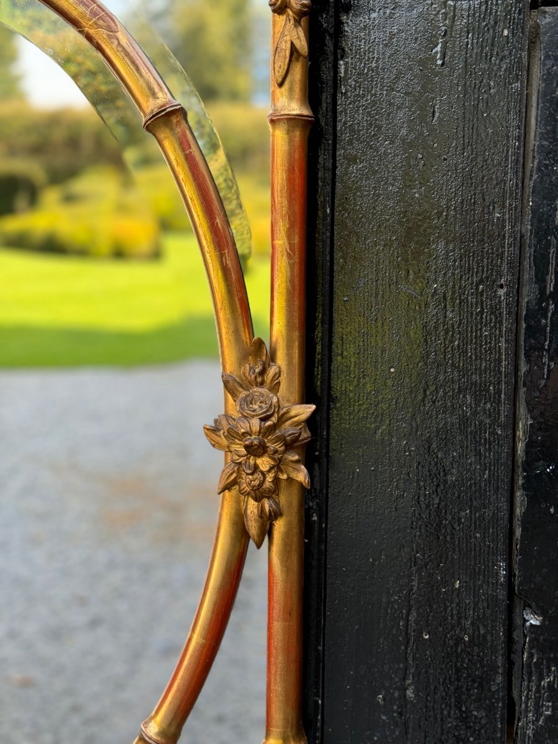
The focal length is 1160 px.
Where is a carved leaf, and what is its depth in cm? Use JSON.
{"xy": [283, 51], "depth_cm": 72.1}
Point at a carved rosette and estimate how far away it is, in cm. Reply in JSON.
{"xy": [260, 439], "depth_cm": 73.3}
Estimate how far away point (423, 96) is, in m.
0.74
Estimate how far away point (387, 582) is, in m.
0.77
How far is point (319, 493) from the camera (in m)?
0.78
